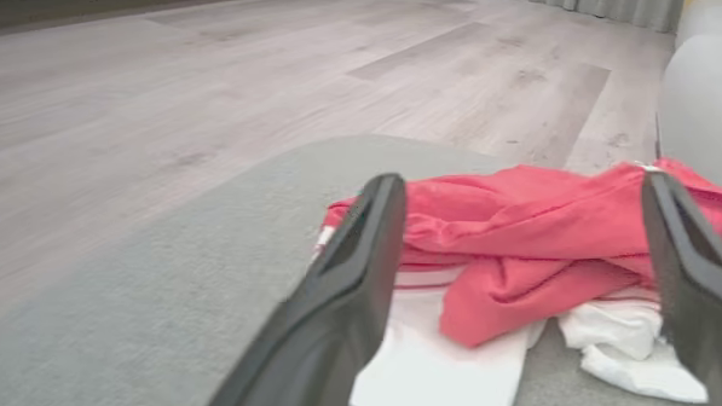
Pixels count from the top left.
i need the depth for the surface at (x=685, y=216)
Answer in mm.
89 mm

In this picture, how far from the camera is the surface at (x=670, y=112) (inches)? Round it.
47 in

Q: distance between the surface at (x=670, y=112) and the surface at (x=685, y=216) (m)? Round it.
1.28 m

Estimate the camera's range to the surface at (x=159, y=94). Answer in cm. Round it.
153 cm

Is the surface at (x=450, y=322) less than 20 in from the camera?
yep

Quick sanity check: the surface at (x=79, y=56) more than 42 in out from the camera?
yep

